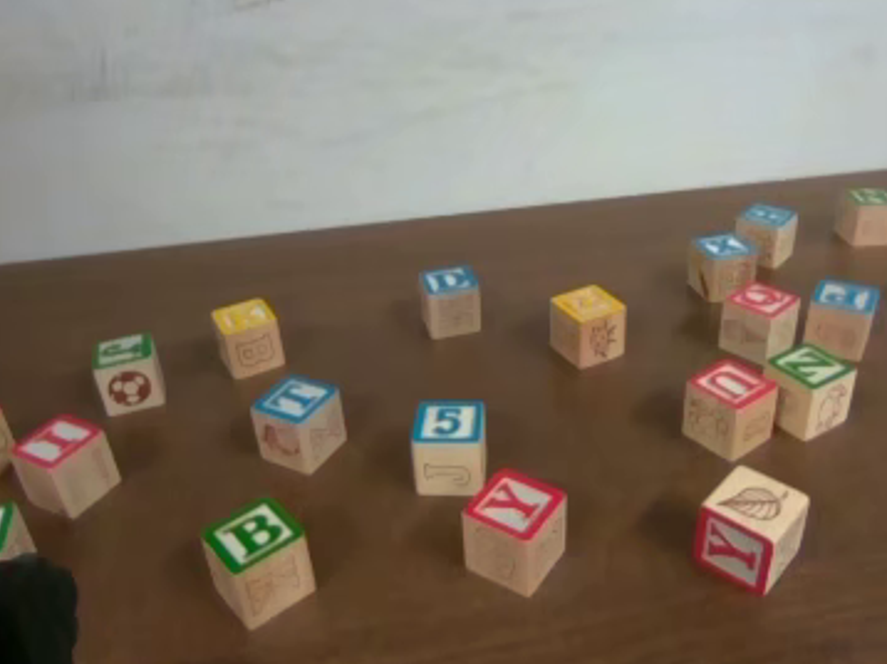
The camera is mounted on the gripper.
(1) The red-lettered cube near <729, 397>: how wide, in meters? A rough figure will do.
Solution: 0.05
